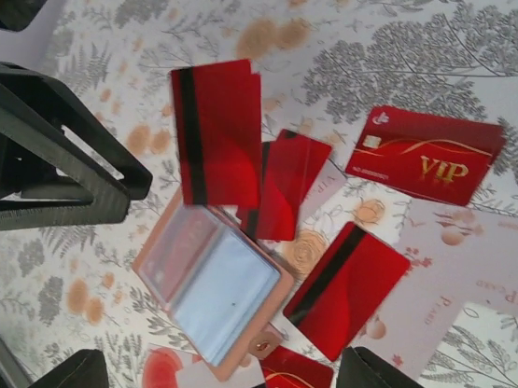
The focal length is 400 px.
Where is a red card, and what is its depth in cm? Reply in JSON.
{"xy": [427, 154], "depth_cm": 26.3}
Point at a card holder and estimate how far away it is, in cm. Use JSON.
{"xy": [218, 284], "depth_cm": 33.2}
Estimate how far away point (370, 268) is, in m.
0.271
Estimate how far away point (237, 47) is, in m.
0.401
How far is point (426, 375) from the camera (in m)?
0.237
